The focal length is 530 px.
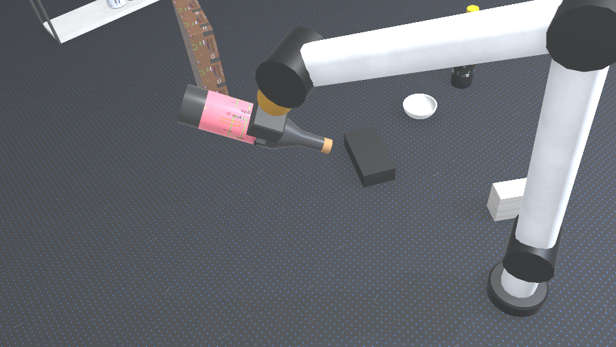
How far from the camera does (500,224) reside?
3.811 feet

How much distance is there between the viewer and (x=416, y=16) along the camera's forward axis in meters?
1.747

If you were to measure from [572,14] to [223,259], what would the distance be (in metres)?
0.832

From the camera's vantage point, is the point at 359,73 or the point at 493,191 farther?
the point at 493,191

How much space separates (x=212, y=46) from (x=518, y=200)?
775 mm

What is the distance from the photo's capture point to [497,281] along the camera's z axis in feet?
3.381

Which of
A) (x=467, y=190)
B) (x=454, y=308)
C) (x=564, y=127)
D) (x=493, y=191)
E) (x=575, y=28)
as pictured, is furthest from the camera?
(x=467, y=190)

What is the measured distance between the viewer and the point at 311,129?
142.1 cm

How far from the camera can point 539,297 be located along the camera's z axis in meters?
1.001

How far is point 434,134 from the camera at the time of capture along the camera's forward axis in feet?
4.488

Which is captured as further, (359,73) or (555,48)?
(359,73)

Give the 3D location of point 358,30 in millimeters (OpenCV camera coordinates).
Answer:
(164, -463, 1720)

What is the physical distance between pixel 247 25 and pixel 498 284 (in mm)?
1196

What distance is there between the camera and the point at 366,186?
4.146ft

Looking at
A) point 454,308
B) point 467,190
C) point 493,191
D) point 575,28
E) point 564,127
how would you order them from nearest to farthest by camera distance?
1. point 575,28
2. point 564,127
3. point 454,308
4. point 493,191
5. point 467,190

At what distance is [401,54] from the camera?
69.5 centimetres

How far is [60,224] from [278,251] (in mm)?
539

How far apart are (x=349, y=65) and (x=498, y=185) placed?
0.564m

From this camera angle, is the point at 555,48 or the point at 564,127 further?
the point at 564,127

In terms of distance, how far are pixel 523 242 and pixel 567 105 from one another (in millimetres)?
302

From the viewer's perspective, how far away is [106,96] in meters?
1.595

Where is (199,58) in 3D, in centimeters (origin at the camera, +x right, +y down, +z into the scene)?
(-26.1, -27.5, 127.1)

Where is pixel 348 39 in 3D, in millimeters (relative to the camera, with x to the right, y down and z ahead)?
(57, -185, 735)
